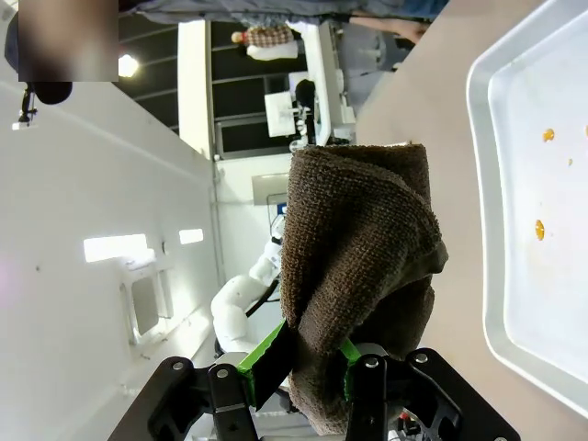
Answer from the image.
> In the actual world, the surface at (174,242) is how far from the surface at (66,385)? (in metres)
2.492
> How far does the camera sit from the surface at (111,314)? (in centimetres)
237.1
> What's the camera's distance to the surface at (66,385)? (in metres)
1.633
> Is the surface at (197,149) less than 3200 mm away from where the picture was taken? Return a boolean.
False
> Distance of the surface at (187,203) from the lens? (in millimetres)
4629
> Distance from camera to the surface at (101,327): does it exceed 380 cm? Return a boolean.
False
